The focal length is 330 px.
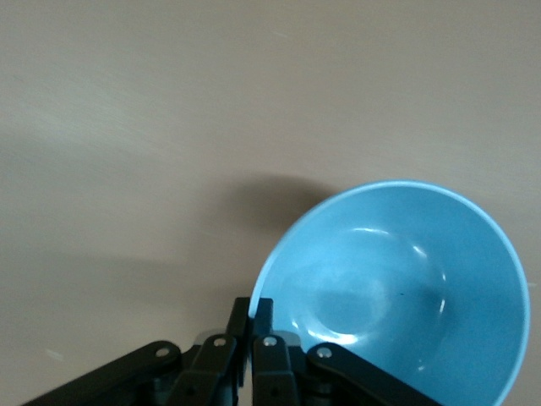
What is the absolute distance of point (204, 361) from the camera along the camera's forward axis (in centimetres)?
10.5

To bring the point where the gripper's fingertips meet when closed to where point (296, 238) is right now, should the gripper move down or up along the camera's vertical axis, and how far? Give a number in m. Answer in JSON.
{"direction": "up", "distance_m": 0.046}

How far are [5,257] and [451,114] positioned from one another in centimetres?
30.5

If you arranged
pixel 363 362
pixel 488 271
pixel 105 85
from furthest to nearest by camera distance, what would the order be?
1. pixel 105 85
2. pixel 488 271
3. pixel 363 362

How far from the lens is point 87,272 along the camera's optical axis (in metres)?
0.208

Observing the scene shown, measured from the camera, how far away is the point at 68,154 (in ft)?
0.656

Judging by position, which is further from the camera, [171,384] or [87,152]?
[87,152]

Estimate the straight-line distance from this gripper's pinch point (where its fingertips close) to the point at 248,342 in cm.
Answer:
3.2

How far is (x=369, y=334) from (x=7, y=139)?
0.242 m

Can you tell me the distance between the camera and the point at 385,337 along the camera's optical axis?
0.181m

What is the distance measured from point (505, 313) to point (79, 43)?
270 mm

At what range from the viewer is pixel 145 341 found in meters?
0.217

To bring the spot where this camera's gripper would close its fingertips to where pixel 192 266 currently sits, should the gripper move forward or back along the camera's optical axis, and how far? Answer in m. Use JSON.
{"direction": "forward", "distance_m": 0.051}

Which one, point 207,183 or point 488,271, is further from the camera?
point 207,183

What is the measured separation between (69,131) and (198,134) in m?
0.078

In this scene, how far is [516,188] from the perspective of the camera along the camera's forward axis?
0.234 m

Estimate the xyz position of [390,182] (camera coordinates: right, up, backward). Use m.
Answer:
(0.050, 0.010, -0.138)

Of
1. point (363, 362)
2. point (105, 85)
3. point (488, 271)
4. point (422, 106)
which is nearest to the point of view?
point (363, 362)

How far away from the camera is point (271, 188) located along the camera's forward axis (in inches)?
8.49

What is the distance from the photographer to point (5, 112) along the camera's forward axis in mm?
194

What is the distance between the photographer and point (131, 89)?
0.658ft

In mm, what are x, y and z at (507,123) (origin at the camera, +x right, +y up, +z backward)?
(165, 59, -228)

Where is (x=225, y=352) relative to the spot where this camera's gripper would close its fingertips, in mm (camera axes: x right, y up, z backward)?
(-6, 12, 52)

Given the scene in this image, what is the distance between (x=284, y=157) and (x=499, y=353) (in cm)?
15.2

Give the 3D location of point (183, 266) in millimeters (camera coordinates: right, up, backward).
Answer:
(-59, -39, -215)

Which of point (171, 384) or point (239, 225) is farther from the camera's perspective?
point (239, 225)

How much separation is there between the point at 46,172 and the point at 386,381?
21.4 centimetres
